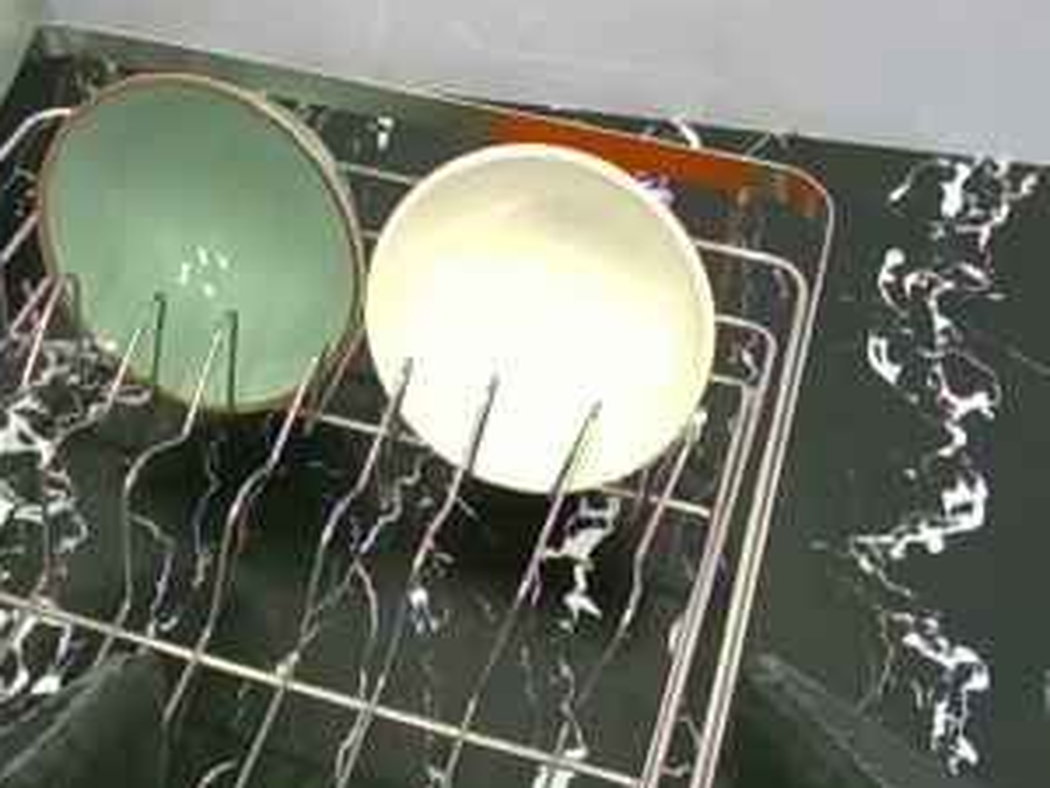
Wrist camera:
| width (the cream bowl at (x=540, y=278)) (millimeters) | 110 |
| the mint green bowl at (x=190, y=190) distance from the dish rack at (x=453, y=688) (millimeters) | 196 |
